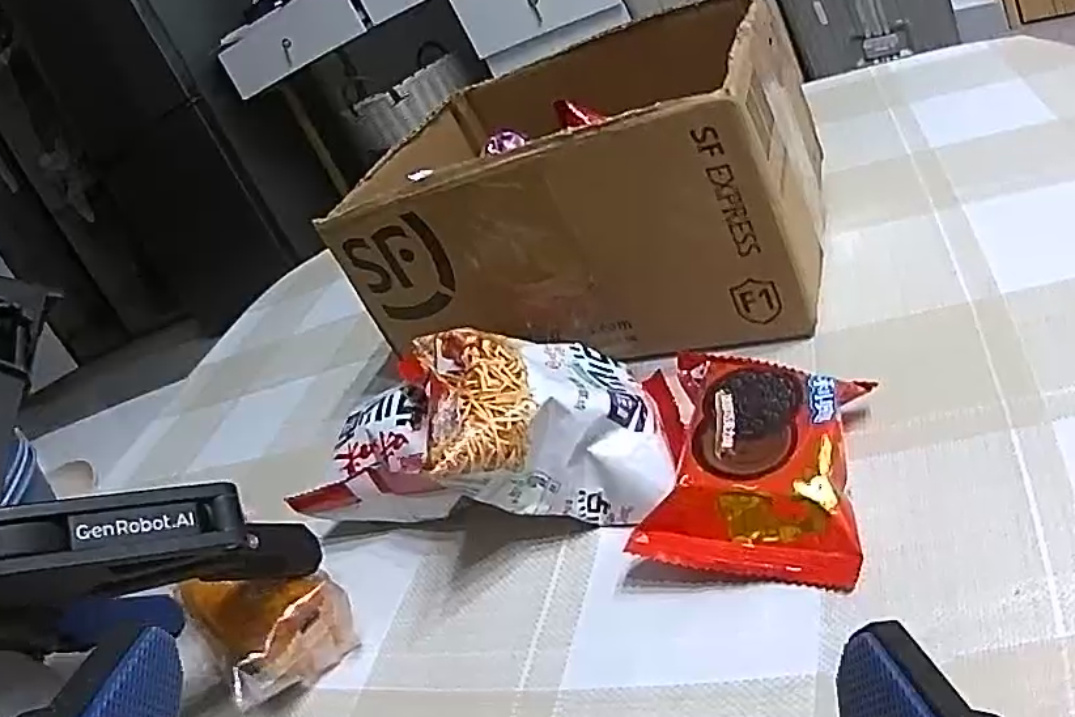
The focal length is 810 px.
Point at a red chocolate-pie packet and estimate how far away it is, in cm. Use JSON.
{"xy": [759, 500], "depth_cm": 23.0}
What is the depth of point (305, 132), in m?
2.226
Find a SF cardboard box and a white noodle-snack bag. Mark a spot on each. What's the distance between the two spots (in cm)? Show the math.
SF cardboard box: pixel (665, 228), depth ≈ 31.0 cm
White noodle-snack bag: pixel (526, 428), depth ≈ 26.2 cm
Gap across the image ≈ 9.6 cm
Depth gap = 31.0 - 26.2 = 4.8 cm
Distance = sqrt(gap across the image^2 + depth gap^2) = sqrt(9.6^2 + 4.8^2) = 10.7 cm
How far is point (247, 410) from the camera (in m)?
0.543
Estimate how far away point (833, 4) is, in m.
1.488
